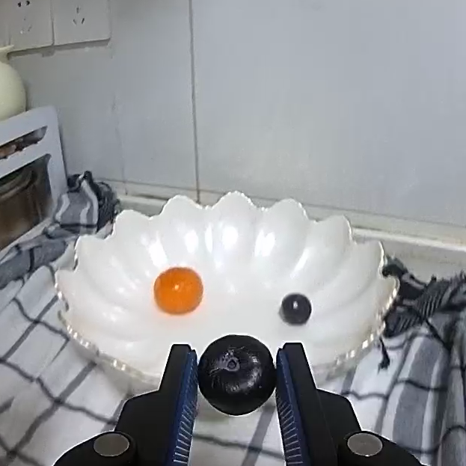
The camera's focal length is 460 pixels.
| the orange round fruit at x=176, y=290 width | 4 cm |
| the orange round fruit at x=176, y=290 distance from viewpoint | 41 cm |
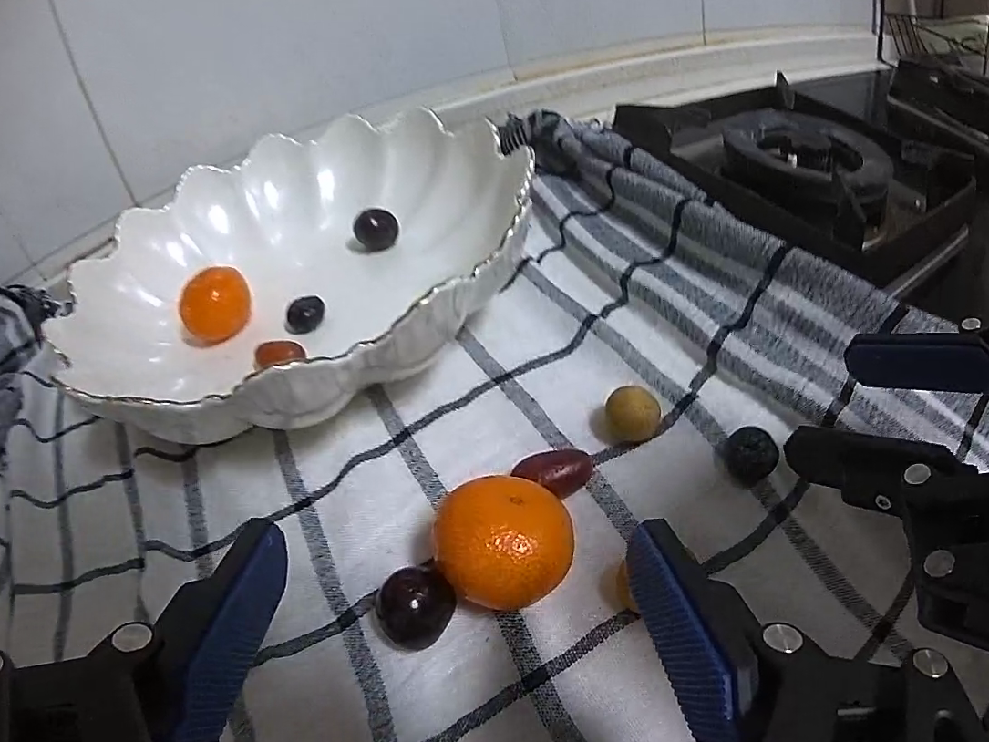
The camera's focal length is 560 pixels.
| the white scalloped bowl at x=277, y=213 distance from viewpoint | 38 cm |
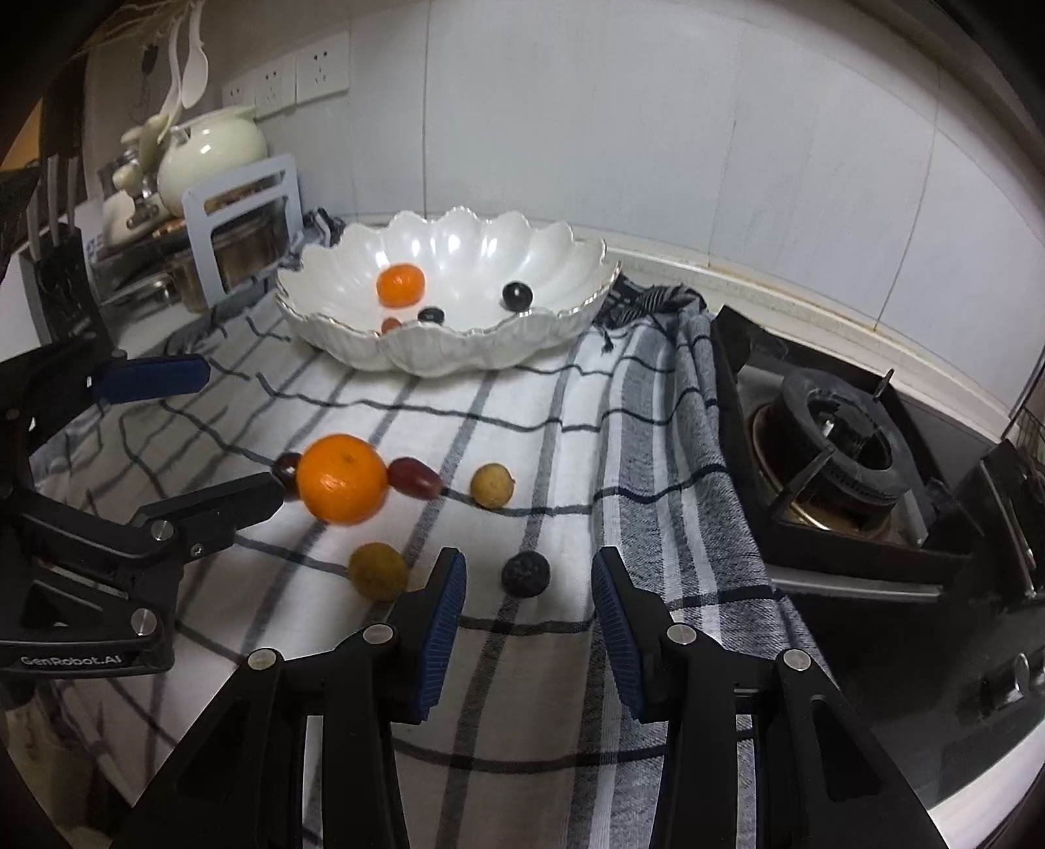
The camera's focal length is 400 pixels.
| the small wrinkled black round fruit at x=528, y=573 distance from viewpoint | 17 cm |
